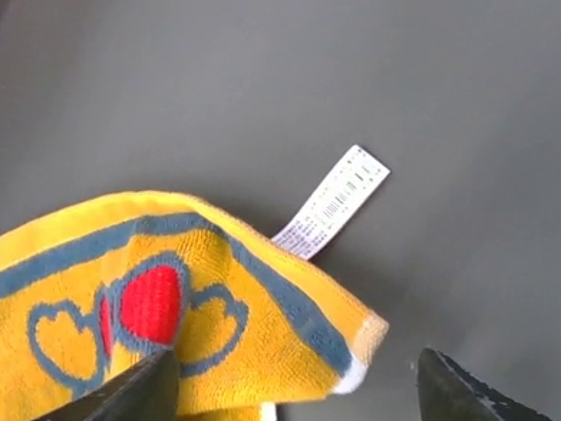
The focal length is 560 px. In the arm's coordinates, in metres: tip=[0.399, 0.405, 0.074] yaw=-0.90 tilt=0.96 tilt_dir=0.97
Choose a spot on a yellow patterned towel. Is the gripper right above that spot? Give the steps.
Yellow patterned towel: pixel (108, 280)
Where the gripper would land: (332, 354)
Error right in the image ≈ -0.100 m
Error up in the image ≈ 0.024 m
Image right, in the arm's axes = (cos(yaw), sin(yaw)) = (cos(-0.90), sin(-0.90)) = (0.622, -0.783)
Image up, in the arm's axes = (-sin(yaw), cos(yaw)) = (0.783, 0.622)
Move = error right × image right + error up × image up = -0.100 × (0.622, -0.783) + 0.024 × (0.783, 0.622) = (-0.043, 0.093) m
Target = tip + move = (0.399, 0.405) + (-0.043, 0.093) = (0.356, 0.498) m
Length of the move = √((-0.043)² + 0.093²) = 0.102 m
Lined up (within 0.02 m)? 0.102 ≥ 0.02, so no
